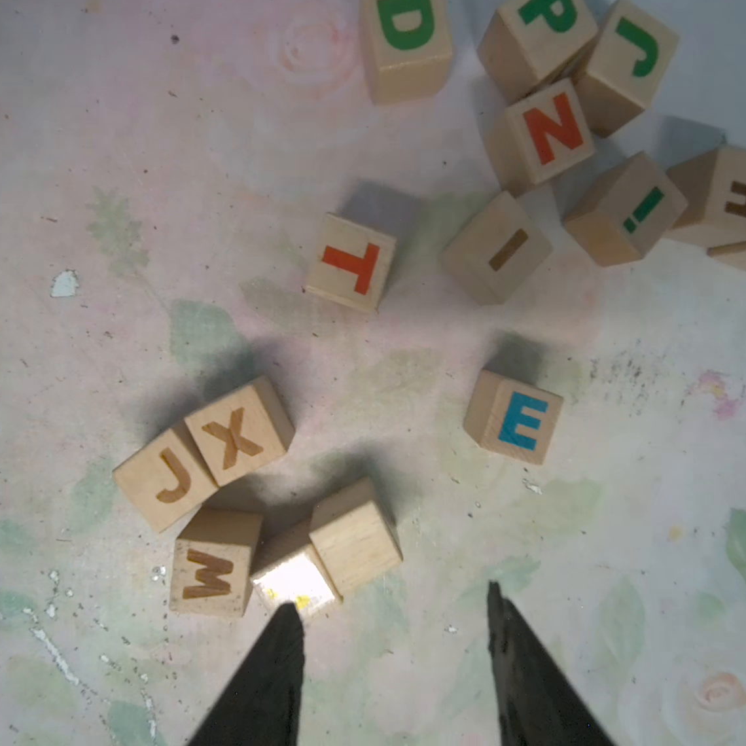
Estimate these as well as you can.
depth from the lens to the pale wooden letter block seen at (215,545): 17.7cm
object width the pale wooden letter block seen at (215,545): 3.1cm
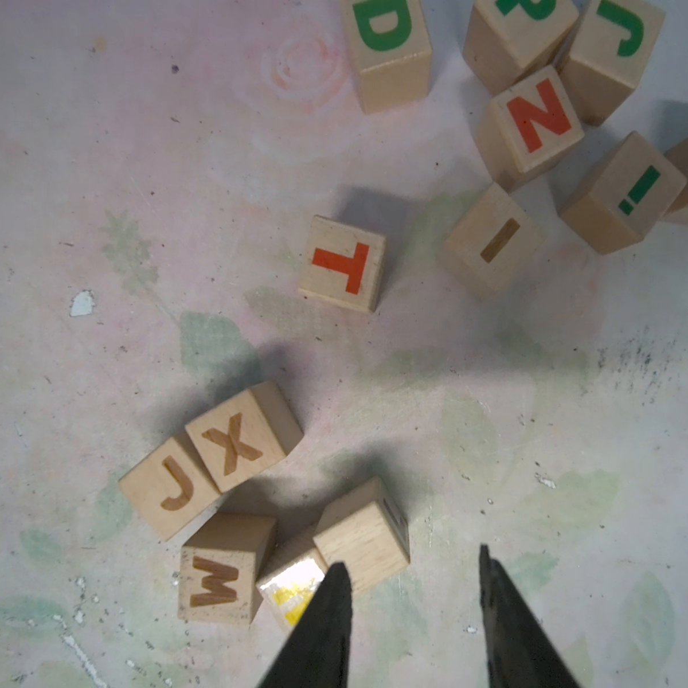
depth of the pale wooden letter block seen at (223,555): 15.6cm
